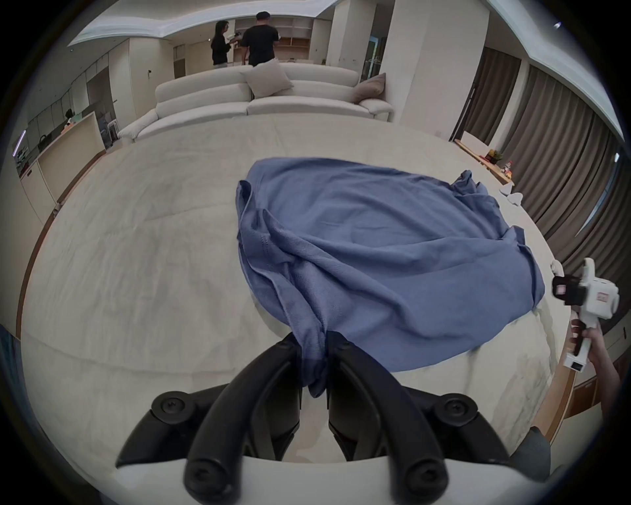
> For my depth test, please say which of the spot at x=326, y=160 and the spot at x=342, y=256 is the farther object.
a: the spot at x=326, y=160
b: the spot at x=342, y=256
a: the spot at x=326, y=160
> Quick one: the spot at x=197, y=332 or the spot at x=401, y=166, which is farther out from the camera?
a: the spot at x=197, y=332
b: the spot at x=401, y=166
b: the spot at x=401, y=166
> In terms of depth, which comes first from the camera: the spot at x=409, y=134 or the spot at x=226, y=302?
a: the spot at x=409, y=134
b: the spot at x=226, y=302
b: the spot at x=226, y=302
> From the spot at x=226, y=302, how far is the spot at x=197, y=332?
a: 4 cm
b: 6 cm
a: 4 cm
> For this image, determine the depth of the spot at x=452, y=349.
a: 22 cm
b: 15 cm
b: 15 cm
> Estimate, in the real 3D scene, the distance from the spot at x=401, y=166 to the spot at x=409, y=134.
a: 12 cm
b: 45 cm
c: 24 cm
b: 45 cm
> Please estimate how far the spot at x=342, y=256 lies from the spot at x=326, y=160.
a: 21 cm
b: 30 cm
a: 21 cm
